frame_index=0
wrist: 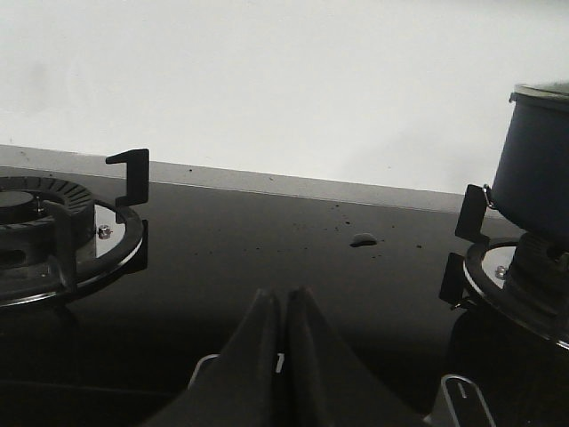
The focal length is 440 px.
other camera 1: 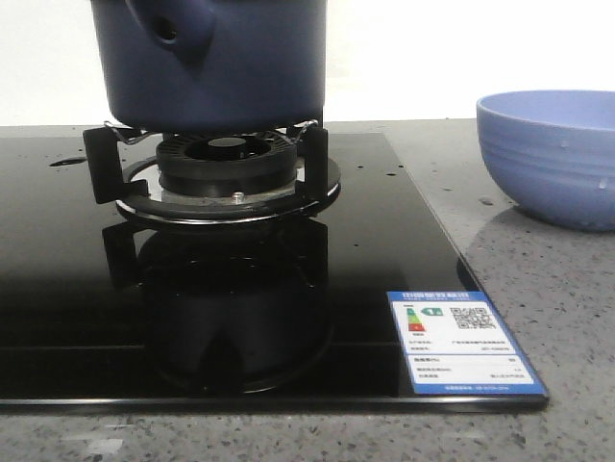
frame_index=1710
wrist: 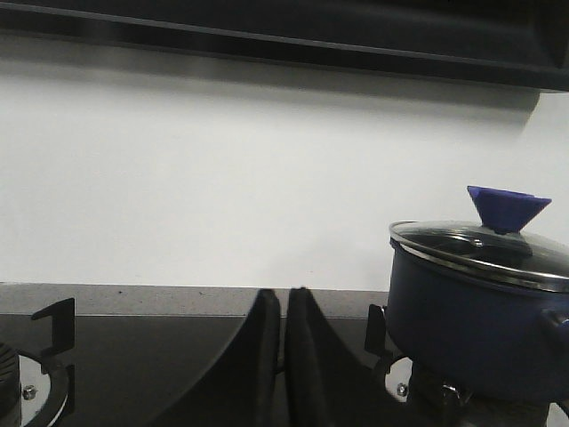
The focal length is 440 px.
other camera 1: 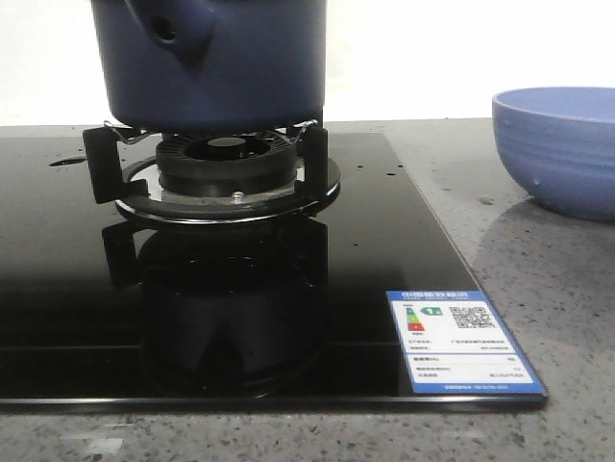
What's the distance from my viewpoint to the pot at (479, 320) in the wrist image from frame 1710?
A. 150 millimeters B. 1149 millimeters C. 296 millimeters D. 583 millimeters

C

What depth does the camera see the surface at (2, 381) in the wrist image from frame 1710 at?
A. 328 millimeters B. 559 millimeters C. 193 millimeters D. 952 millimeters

A

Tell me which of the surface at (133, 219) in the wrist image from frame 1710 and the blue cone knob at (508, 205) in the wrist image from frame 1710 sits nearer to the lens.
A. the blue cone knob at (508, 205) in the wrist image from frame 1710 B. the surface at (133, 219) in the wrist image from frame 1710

A

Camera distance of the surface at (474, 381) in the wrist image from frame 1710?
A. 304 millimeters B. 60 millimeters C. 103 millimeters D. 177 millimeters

A

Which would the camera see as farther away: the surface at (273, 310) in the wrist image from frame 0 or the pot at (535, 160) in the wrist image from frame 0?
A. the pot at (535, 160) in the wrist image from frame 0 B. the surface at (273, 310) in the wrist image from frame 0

A

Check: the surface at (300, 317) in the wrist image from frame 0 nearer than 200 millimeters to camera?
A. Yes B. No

A

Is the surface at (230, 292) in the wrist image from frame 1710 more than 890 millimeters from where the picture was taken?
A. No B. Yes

A

